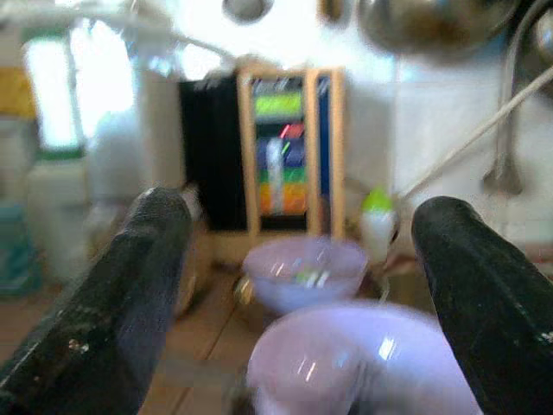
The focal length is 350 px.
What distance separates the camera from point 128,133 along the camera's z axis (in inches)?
13.79

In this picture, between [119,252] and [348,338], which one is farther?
[348,338]

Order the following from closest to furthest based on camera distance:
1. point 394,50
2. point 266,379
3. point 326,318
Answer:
1. point 266,379
2. point 326,318
3. point 394,50

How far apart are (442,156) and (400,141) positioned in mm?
76

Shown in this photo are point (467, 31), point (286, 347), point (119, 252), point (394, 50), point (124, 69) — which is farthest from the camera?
point (394, 50)

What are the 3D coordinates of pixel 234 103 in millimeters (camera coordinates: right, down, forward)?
(-60, -138, 462)

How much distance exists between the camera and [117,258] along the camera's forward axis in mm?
68

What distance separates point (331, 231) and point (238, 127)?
190mm

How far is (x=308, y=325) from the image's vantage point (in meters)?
0.284

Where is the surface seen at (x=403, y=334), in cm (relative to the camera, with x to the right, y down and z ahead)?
(9.7, 10.0, 27.3)

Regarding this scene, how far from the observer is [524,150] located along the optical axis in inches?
22.62

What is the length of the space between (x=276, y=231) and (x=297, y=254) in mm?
53

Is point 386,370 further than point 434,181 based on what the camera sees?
No

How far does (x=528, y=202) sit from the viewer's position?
1.937 ft

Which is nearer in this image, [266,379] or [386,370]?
[266,379]

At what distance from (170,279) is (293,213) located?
40.2 cm

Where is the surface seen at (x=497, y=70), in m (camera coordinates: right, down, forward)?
(0.348, -0.219, 0.555)

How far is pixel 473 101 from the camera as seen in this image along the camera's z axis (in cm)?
57.1

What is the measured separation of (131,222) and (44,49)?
1.594 feet

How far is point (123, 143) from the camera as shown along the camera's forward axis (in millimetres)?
353

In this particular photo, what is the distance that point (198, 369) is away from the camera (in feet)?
1.059

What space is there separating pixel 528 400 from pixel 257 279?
320mm

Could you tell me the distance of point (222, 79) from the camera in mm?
458
